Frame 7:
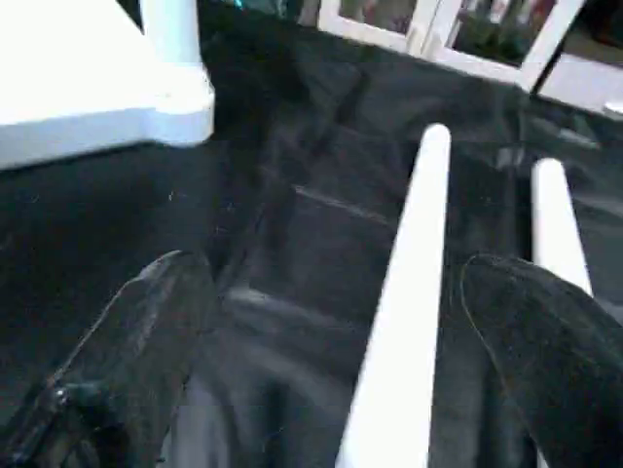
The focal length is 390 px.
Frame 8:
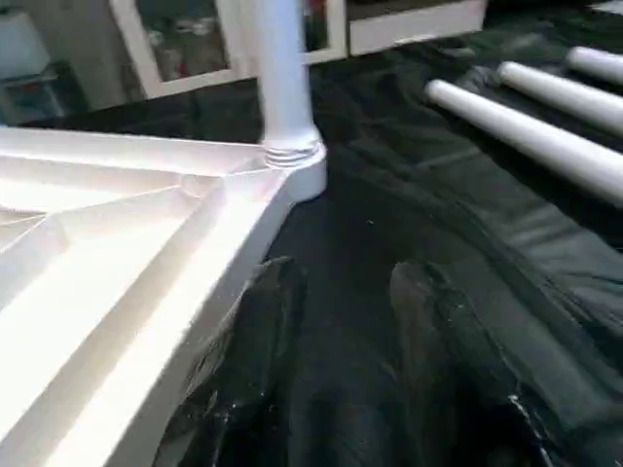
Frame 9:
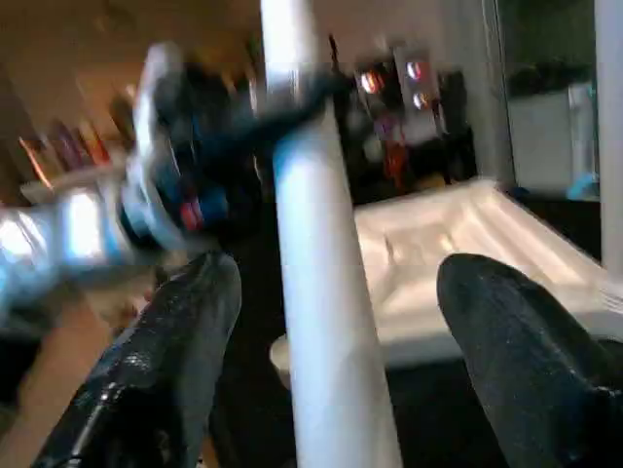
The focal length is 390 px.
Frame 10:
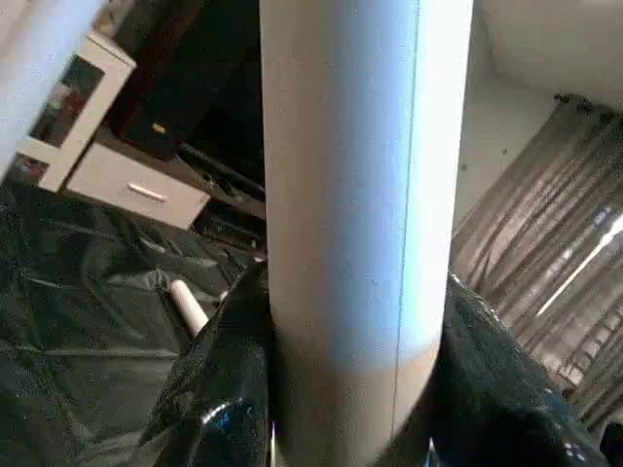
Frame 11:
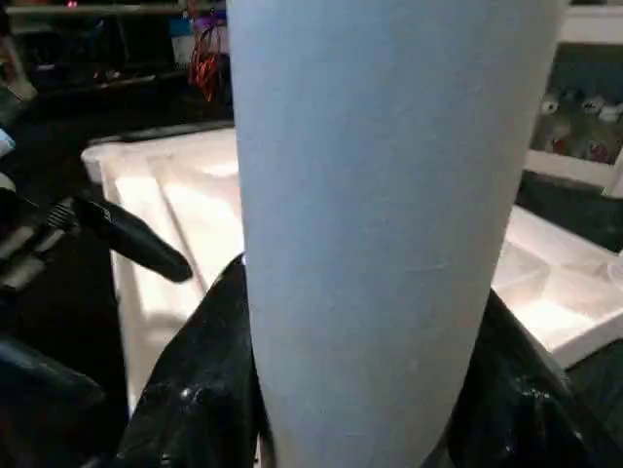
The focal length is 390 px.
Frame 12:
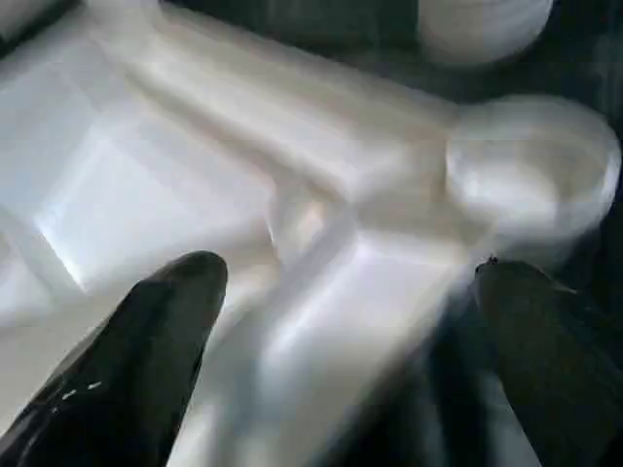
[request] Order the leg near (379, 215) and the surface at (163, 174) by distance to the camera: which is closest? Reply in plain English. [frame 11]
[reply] It's the leg near (379, 215).
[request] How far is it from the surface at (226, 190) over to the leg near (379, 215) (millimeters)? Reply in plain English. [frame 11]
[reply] My estimate is 377 mm.
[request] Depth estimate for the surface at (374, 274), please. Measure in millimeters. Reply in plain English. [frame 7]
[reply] Roughly 254 mm from the viewpoint.
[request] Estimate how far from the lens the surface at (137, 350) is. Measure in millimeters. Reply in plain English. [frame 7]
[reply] I'd say 62 mm.
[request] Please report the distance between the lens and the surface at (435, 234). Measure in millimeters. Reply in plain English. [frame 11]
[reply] About 51 mm from the camera.
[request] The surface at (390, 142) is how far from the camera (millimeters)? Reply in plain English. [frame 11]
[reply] I'd estimate 45 mm.
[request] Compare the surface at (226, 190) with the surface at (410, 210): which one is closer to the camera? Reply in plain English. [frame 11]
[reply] The surface at (410, 210) is closer to the camera.
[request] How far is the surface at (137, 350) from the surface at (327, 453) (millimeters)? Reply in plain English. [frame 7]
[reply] Straight line: 144 mm.
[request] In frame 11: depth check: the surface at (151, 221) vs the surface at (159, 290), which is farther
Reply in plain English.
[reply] I think the surface at (151, 221).
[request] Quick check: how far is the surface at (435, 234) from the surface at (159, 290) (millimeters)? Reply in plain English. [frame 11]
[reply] The distance is about 247 mm.
